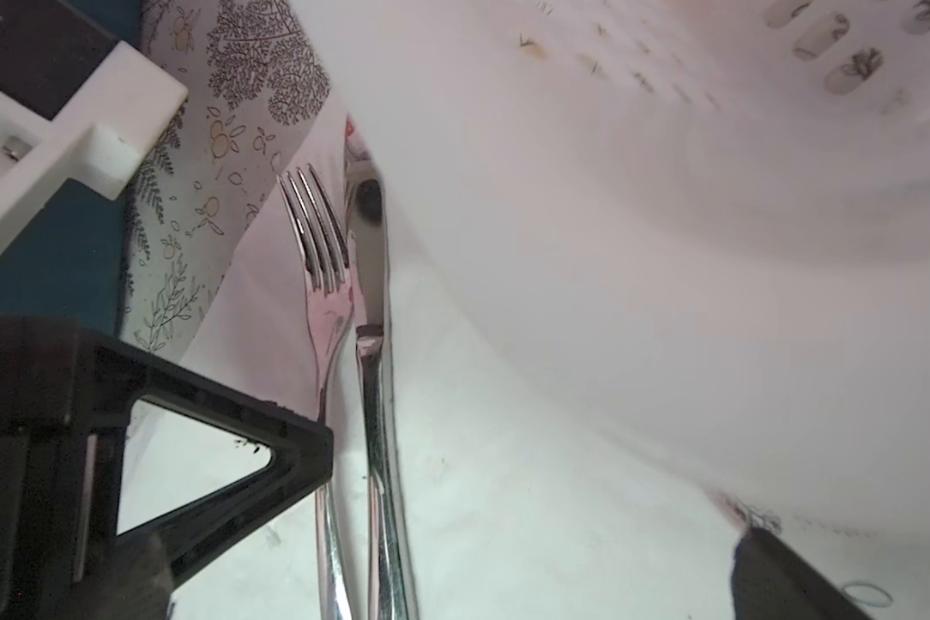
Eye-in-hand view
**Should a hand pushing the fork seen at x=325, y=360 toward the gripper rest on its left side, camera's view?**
yes

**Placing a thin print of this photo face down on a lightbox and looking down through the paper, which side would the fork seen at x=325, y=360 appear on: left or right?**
right

